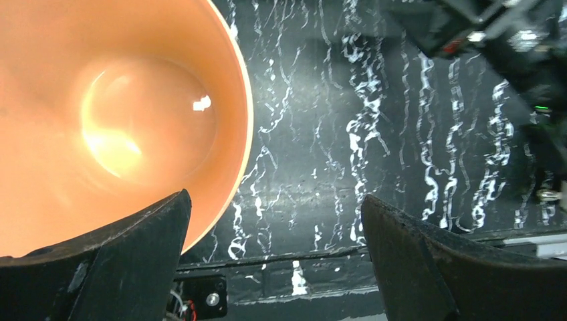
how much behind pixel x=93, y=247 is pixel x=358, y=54 38.0 cm
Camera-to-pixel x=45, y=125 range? 35.3 cm
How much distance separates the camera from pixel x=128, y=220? 10.4 cm
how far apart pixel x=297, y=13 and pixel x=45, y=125 37.3 cm
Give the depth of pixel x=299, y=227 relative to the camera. 47.4 cm
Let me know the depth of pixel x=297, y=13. 43.3 cm
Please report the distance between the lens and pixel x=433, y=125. 49.9 cm
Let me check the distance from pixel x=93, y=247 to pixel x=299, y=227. 41.2 cm
